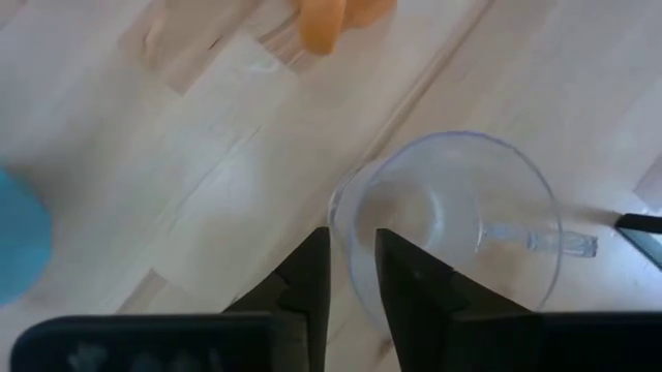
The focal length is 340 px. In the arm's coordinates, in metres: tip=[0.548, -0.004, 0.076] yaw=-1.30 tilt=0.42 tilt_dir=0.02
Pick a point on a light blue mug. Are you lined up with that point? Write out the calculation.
Light blue mug: at (24, 215)
Where the gripper would land: (333, 223)
Gap right in the picture ≈ -0.144 m
Gap up in the picture ≈ 0.005 m
Picture right, in the arm's axes = (cos(yaw), sin(yaw)) = (cos(-1.30), sin(-1.30)) = (0.267, -0.964)
Picture up, in the arm's axes = (-sin(yaw), cos(yaw)) = (0.964, 0.267)
Move = gap right × picture right + gap up × picture up = -0.144 × (0.267, -0.964) + 0.005 × (0.964, 0.267) = (-0.034, 0.140) m
Target = tip + move = (0.548, -0.004) + (-0.034, 0.140) = (0.514, 0.136) m
Distance to move = √((-0.034)² + 0.140²) = 0.144 m
Lined up (within 0.02 m)? 0.144 ≥ 0.02, so no
